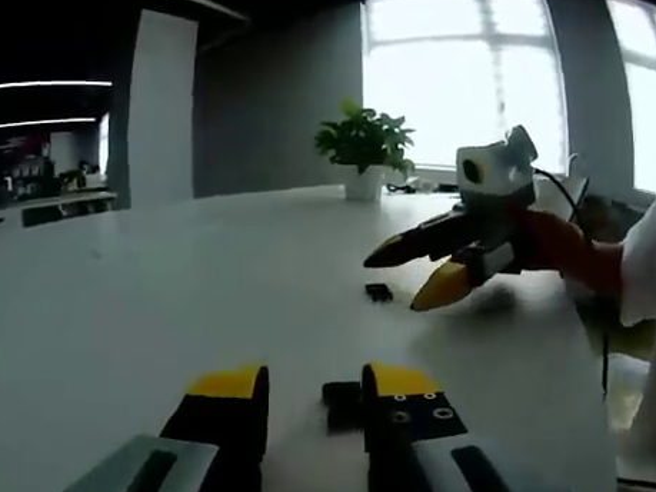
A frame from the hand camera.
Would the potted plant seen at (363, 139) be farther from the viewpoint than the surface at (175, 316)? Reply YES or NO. YES.
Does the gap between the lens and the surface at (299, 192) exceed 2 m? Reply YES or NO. NO.
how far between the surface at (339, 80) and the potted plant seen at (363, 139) Roughly 181.5 cm.
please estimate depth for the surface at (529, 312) Roughly 22.1 cm.
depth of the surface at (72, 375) Roughly 12.3 cm.
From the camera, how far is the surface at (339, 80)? Roughly 245.0 cm.
